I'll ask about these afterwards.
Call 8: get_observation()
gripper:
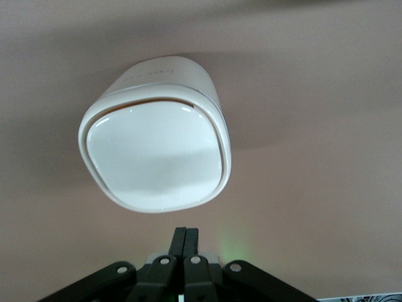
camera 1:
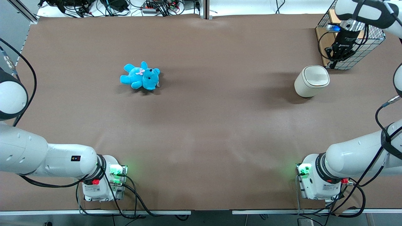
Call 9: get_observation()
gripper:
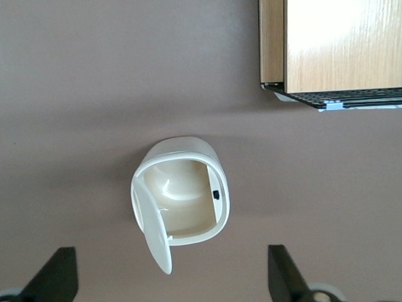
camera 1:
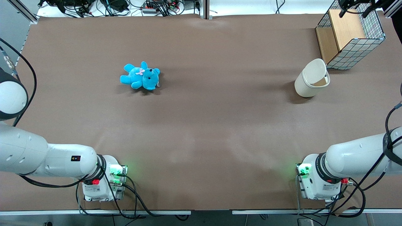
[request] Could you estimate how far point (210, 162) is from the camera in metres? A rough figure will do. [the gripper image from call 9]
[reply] about 0.44m
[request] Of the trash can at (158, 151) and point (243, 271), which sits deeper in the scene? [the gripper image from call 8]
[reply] the trash can at (158, 151)
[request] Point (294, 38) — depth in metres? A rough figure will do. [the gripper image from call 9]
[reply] about 0.38m
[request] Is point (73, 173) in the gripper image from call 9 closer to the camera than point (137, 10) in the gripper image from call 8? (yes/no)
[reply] no
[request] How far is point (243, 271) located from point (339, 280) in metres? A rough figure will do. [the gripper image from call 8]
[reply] about 0.68m
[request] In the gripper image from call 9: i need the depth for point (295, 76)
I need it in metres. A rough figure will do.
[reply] about 0.39m
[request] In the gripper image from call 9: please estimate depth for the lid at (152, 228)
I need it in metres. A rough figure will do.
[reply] about 0.43m
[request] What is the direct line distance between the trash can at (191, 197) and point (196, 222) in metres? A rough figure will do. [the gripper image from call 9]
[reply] about 0.05m
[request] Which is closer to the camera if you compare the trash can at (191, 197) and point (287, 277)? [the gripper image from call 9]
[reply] point (287, 277)
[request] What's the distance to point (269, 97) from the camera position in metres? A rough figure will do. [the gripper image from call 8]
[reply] about 0.33m
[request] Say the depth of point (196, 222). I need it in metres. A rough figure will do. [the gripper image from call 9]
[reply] about 0.50m
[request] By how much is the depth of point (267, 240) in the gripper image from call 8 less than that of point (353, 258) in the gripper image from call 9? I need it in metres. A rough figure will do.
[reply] 0.13m
